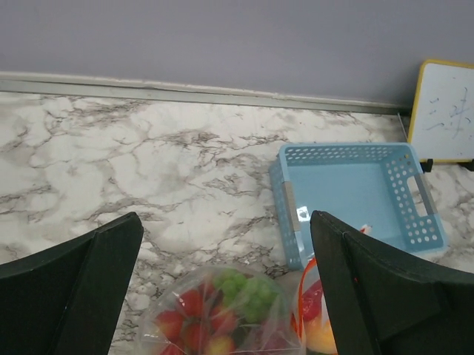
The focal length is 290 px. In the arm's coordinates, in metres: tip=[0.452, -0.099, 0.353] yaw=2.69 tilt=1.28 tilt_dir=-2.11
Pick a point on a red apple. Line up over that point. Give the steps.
Red apple: at (168, 321)
Going straight down, the gripper lands at: (170, 272)
Error right in the picture ~ -0.004 m
Error up in the picture ~ -0.063 m
Picture right, in the arm's axes = (cos(yaw), sin(yaw)) = (cos(2.69), sin(2.69)) = (-0.900, 0.436)
Picture up, in the arm's axes = (-sin(yaw), cos(yaw)) = (-0.436, -0.900)
Move = error right * picture right + error up * picture up = -0.004 * (-0.900, 0.436) + (-0.063) * (-0.436, -0.900) = (0.031, 0.055) m
New position = tip + move = (0.452, -0.099) + (0.031, 0.055) = (0.483, -0.044) m
Distance to move = sqrt(0.031**2 + 0.055**2) = 0.063 m
Already lined up (within 0.02 m)? 0.063 >= 0.02, so no
